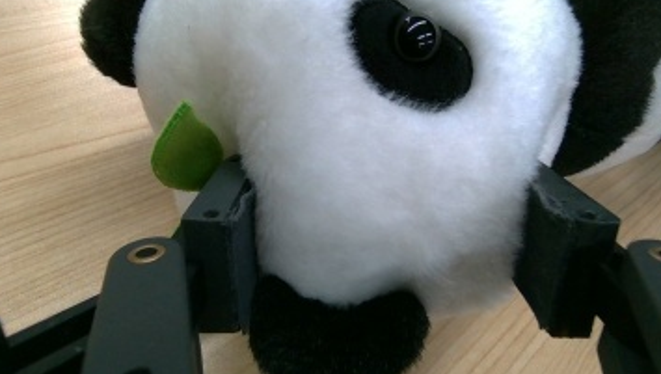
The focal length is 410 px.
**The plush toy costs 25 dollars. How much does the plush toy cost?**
25 dollars

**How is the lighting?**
The scene is lit well enough to see clearly, with soft shadows.

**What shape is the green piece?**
Leaf-shaped, with a pointed tip

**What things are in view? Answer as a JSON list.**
["plush panda", "green leaf", "gripper jaws", "wooden surface"]

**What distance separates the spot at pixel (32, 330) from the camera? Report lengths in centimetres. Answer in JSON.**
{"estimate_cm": 6.4}

